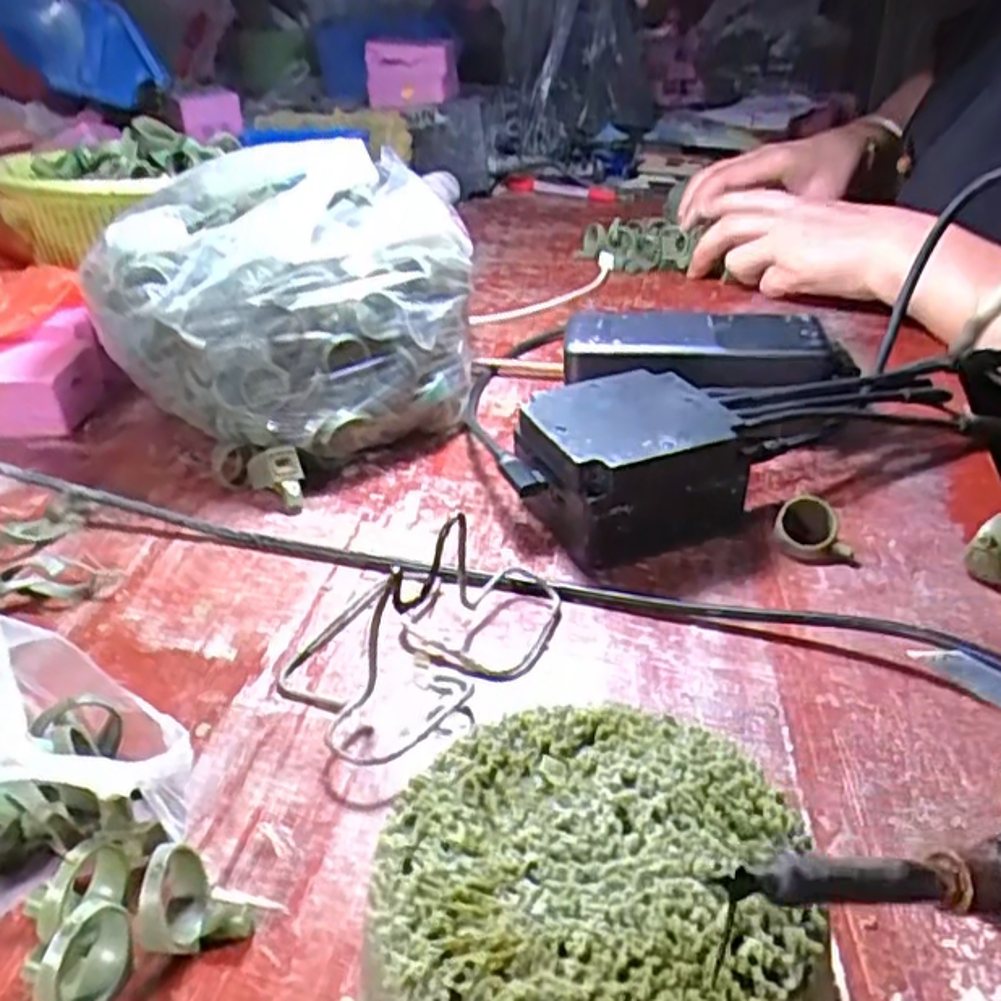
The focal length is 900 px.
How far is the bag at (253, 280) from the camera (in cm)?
48.2
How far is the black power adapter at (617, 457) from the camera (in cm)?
39.0
